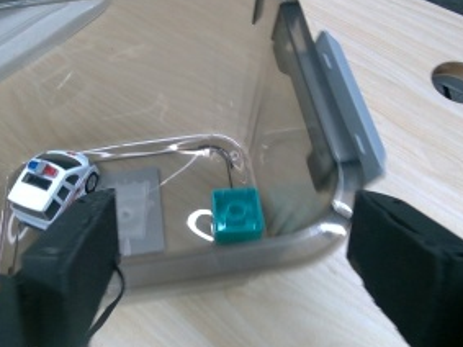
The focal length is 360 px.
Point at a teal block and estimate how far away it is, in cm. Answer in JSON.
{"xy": [236, 215], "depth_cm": 23.2}
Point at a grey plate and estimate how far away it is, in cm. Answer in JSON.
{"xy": [136, 211], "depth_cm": 26.8}
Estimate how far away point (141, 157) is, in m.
0.290
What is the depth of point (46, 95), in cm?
32.0
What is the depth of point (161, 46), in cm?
22.9
